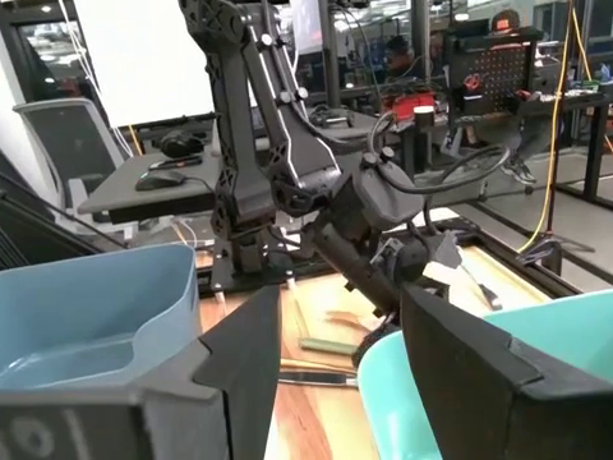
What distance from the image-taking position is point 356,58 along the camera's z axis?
325.4 cm

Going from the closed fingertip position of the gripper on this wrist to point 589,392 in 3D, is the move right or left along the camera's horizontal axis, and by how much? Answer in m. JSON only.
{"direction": "right", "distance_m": 0.020}

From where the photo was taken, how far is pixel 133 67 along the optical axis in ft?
9.552

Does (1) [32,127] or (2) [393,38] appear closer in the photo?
(1) [32,127]

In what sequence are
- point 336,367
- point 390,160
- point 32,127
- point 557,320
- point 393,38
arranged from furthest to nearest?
point 393,38 → point 32,127 → point 336,367 → point 390,160 → point 557,320

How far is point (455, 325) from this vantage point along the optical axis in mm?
80

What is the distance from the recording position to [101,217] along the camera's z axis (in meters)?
1.344

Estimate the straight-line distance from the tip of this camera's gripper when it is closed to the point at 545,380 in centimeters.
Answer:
5.5

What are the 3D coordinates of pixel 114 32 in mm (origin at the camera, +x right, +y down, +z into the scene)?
(-1322, -1356, 2817)

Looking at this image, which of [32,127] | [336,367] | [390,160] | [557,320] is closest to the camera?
[557,320]

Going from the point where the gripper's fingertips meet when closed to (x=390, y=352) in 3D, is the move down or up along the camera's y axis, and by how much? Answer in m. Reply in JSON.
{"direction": "down", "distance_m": 0.070}

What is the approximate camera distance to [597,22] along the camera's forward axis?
3.672 metres

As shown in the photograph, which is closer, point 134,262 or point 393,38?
point 134,262

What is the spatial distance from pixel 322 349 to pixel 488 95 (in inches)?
82.56

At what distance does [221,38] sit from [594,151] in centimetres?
323.7

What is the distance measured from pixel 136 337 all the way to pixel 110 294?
0.192 meters

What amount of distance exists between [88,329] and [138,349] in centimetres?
21.1

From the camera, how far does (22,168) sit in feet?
9.294

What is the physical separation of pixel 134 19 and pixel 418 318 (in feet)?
10.862

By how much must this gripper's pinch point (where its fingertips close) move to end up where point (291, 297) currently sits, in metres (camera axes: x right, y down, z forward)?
(-0.032, 0.078, 0.488)

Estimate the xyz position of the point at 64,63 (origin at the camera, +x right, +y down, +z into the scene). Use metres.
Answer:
(-1.764, -1.214, 2.985)

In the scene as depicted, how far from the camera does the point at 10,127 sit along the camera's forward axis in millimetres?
2783

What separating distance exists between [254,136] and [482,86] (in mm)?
1966

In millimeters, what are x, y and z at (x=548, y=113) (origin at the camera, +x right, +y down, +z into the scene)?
(1337, -646, 2260)

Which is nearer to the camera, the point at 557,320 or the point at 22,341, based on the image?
the point at 557,320

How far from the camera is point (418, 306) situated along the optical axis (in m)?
0.092

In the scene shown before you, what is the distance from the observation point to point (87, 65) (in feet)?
9.500
